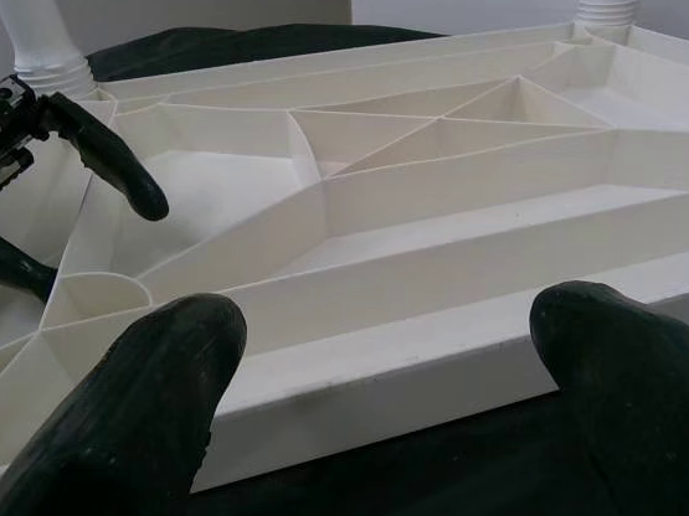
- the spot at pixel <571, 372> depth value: 8.5 cm
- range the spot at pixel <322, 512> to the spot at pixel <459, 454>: 4.4 cm
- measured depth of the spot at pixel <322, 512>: 14.0 cm
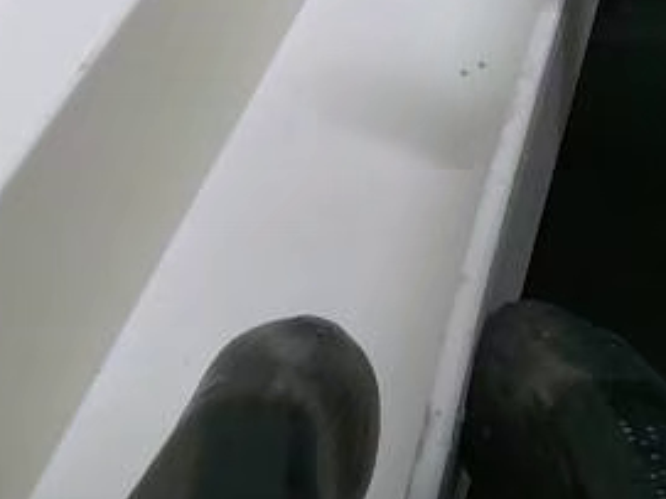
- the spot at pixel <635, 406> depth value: 7.1 cm
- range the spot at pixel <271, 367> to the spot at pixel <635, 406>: 2.8 cm
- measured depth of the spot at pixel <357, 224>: 14.8 cm
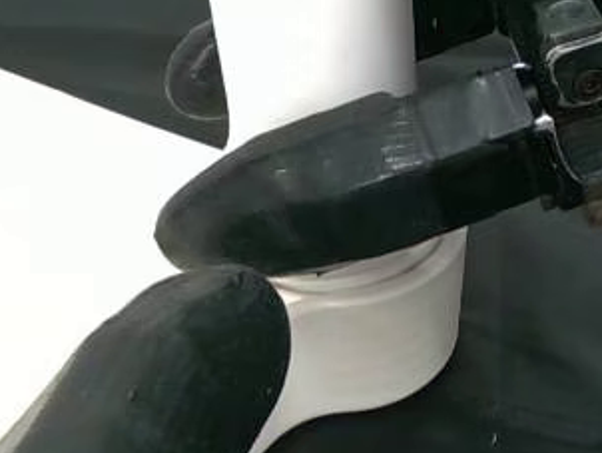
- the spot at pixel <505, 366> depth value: 18.4 cm
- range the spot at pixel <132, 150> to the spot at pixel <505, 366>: 12.2 cm
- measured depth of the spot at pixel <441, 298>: 17.0 cm
